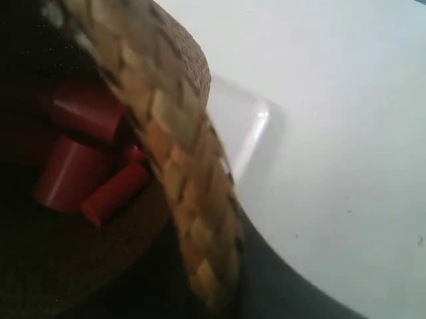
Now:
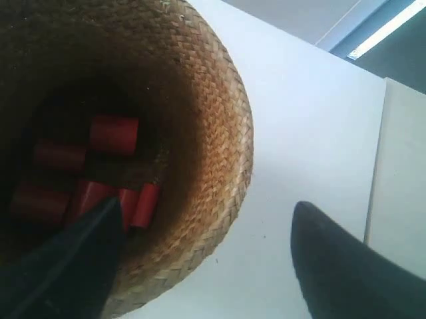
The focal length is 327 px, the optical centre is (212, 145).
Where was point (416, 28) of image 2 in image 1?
out of view
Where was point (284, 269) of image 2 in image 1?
[367, 244]
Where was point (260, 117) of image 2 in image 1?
[336, 77]
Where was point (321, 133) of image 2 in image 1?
[407, 93]
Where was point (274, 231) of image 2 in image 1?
[355, 203]
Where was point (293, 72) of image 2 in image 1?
[372, 23]
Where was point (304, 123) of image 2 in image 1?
[387, 82]
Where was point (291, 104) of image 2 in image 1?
[371, 61]
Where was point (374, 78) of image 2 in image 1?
out of view
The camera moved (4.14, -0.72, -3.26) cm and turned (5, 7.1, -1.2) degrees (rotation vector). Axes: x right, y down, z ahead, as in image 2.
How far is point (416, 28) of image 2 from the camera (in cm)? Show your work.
In image 1: out of view, so can't triangulate
Estimated depth ≈ 89.8 cm
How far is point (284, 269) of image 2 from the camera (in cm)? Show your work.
In image 1: (367, 244)
Lens distortion: small
Corrected for the turn = (367, 244) rotated by (-5, -7.1, 1.2) degrees = (321, 273)
Parallax in x = 321 - 284 = 37 px
Pixels from centre = 321 - 212 = 109 px
Depth = (focal length * move right - pixels from centre * move ahead) / parallax = (327 * 4.14 - 109 * (-3.26)) / 37 = (1353.78 - (-355.34)) / 37 = 1709.12 / 37 = 46.2 cm
